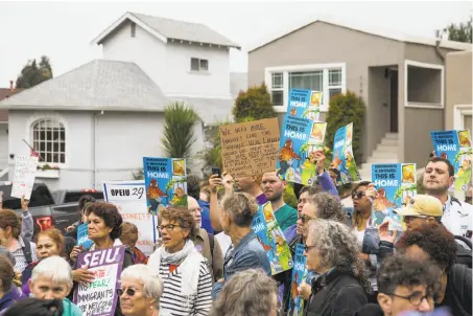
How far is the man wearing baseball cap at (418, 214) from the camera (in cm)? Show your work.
Endpoints: (394, 210), (443, 210)
Actual span ~ 34.3 cm
Span in the image = 443 - 394 = 49 px
Focal length ~ 850 px
Distance from the camera = focal length * actual span / span in the image = 850 * 34.3 / 49 = 595.0 cm
